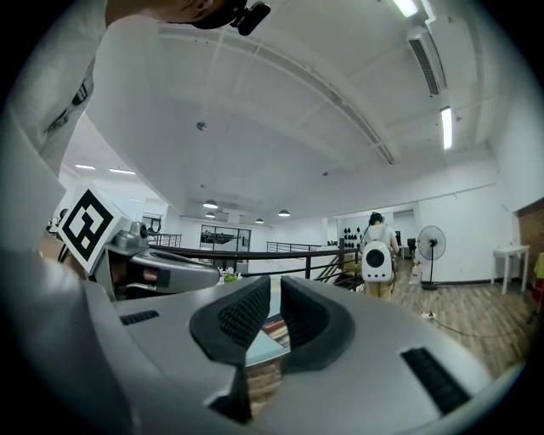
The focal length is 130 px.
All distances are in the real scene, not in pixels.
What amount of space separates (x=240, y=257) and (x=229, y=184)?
4.80 m

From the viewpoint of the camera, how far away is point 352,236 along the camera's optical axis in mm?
5741

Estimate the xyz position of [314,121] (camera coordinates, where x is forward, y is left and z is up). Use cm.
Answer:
(233.0, -83.3, 198.1)

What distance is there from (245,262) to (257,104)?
26.802 feet

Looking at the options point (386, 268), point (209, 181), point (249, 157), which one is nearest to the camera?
point (386, 268)

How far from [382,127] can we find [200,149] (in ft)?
15.06

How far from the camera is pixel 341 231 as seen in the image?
6.14m

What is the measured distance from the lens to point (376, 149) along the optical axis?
8.897ft

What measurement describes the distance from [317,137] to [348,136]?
74.3cm

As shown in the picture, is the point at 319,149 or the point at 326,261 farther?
the point at 326,261

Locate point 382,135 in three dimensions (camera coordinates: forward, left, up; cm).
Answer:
(204.1, -231.1, 172.1)

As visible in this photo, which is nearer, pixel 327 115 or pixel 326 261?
pixel 327 115

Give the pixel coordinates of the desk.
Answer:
(265,349)

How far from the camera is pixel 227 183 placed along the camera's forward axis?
526.4 cm

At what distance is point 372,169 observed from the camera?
134.38 inches

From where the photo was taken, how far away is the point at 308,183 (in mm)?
5192

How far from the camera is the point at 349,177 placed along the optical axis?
4.15 meters

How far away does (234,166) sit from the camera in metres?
4.14
